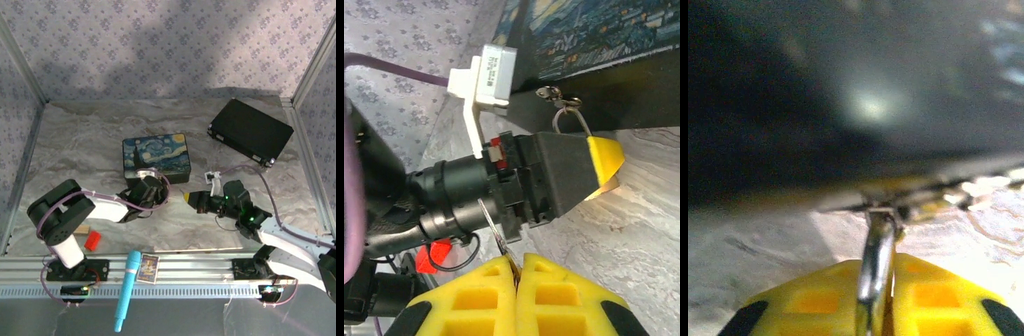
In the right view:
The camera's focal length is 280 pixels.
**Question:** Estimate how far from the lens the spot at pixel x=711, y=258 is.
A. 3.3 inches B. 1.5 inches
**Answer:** A. 3.3 inches

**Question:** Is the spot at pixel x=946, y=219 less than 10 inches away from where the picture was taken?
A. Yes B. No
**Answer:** A. Yes

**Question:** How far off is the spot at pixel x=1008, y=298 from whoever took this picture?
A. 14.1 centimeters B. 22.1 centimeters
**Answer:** A. 14.1 centimeters

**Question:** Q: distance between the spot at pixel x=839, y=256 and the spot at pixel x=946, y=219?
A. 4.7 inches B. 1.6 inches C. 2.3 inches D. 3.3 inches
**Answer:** C. 2.3 inches

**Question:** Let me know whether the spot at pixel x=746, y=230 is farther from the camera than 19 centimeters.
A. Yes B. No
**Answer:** B. No

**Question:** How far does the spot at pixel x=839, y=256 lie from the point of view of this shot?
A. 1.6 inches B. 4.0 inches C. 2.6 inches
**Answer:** B. 4.0 inches

